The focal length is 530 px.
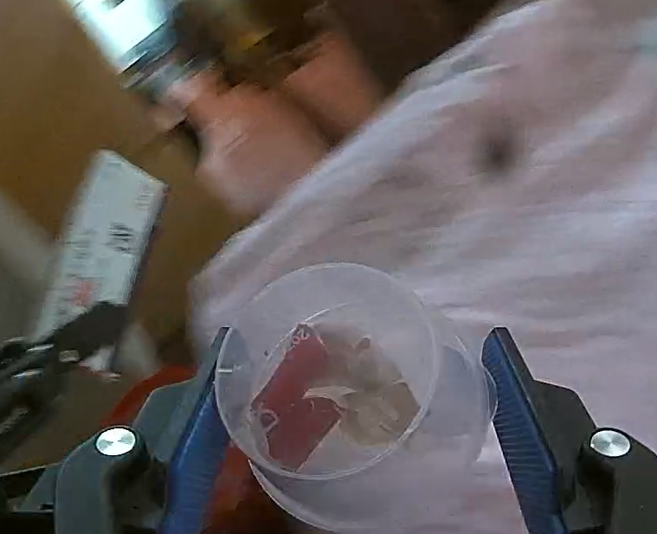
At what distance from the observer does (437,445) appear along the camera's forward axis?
0.116m

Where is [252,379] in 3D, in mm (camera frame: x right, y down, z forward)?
(-18, 27, 126)

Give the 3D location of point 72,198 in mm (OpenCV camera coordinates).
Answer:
(-772, -186, 1460)

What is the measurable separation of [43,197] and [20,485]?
1568 millimetres

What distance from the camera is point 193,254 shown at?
68.93 inches

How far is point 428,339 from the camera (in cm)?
12.7

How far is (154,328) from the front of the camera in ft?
5.822

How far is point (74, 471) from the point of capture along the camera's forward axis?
73mm

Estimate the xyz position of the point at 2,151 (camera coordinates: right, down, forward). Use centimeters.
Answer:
(-93.7, -29.7, 128.7)

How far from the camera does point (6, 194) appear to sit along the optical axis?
1.341 metres

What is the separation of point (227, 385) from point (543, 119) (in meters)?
0.253

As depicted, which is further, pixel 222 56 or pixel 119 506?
pixel 222 56

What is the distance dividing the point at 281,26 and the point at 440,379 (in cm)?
344.0

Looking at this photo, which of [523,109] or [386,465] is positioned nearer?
[386,465]

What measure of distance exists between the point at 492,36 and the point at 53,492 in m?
0.377

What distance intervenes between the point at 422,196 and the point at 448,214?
0.80 inches

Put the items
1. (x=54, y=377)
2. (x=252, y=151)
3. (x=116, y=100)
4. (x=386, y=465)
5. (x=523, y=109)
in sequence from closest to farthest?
1. (x=386, y=465)
2. (x=54, y=377)
3. (x=523, y=109)
4. (x=116, y=100)
5. (x=252, y=151)

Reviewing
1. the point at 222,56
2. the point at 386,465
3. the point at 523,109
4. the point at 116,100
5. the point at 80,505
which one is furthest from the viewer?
the point at 222,56

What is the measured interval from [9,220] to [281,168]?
1.252 meters

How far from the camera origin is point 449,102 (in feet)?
1.029

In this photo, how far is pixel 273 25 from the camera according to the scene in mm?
3148

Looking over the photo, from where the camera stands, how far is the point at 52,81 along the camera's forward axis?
4.242 ft

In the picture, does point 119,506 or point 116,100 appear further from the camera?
point 116,100
